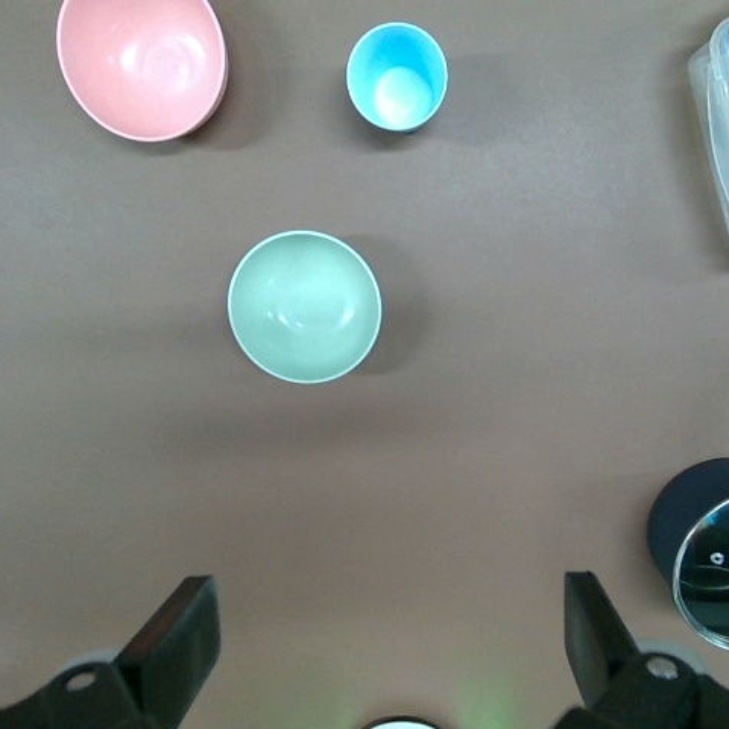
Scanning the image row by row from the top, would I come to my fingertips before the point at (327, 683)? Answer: yes
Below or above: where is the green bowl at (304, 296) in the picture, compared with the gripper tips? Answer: above
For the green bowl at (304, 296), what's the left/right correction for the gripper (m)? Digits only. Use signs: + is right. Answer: -0.104
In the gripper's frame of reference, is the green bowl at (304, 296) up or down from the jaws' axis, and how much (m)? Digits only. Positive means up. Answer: 0.080
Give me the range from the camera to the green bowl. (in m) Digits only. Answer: 0.547
